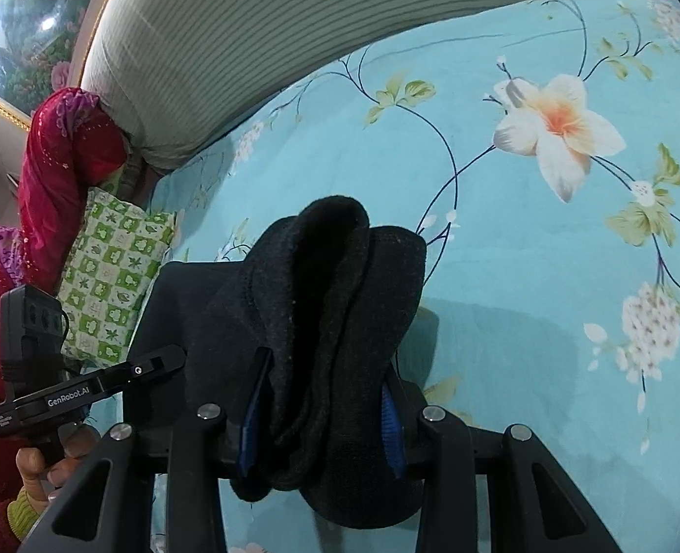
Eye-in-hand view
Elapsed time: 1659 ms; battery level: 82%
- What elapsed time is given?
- The elapsed time is 1659 ms.
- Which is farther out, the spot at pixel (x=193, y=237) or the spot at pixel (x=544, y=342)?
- the spot at pixel (x=193, y=237)
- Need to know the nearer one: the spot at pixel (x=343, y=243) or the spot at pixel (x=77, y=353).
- the spot at pixel (x=343, y=243)
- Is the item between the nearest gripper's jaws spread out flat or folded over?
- Folded over
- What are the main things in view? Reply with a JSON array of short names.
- ["black cloth item", "blue floral sheet", "green checked pillow", "striped grey-green cushion or backrest", "red and pink fabric", "black grippers", "hand"]
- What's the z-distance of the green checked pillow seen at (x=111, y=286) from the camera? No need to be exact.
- 43 centimeters
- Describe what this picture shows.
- Two black grippers, one with a hand visible behind it, are handling a folded black cloth item over a light blue floral sheet, with a green checked pillow and red fabric off to the left.
